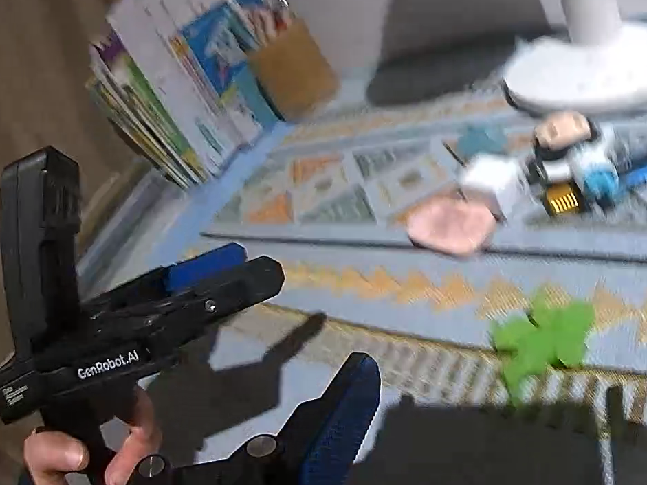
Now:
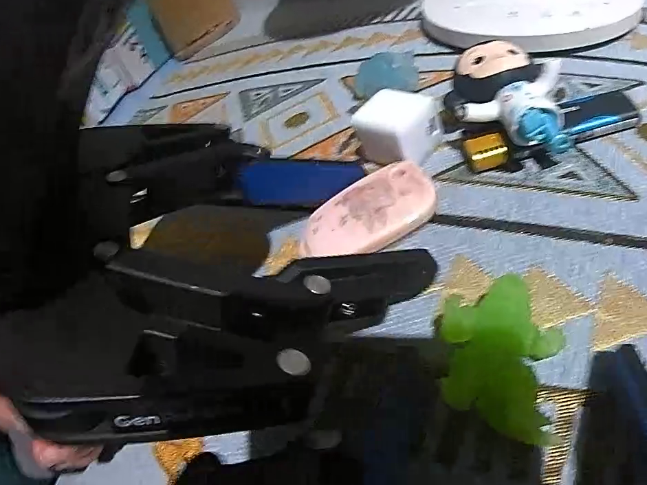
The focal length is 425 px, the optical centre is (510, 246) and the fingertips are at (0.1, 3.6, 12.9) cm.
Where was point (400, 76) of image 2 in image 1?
[492, 141]
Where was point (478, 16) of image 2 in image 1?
[550, 84]
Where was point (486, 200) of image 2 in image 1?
[563, 238]
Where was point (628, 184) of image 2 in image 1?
out of view
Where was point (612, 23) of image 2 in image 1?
out of view
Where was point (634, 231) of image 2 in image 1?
out of view
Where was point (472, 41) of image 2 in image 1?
[547, 107]
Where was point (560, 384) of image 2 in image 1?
[612, 367]
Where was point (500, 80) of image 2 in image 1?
[570, 144]
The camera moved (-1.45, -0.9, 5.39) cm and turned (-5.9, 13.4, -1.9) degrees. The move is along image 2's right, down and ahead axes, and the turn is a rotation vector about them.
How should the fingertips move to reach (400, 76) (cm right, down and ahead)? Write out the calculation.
In image 1: (492, 141)
Lens distortion: too large to triangulate
Depth: about 20.4 cm
Right of the camera: about -5.7 cm
Down from the camera: about -8.9 cm
Offset = (right, down, depth) - fingertips = (-5.7, -8.9, 20.4) - (0.1, 3.6, 12.9) = (-5.8, -12.5, 7.5) cm
Between the fingers? no
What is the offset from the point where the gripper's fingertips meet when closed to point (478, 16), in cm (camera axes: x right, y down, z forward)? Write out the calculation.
In image 1: (550, 84)
Lens distortion: too large to triangulate
Depth: about 23.9 cm
Right of the camera: about -2.0 cm
Down from the camera: about -14.5 cm
Offset = (right, down, depth) - fingertips = (-2.0, -14.5, 23.9) - (0.1, 3.6, 12.9) = (-2.1, -18.1, 11.0) cm
Between the fingers? no
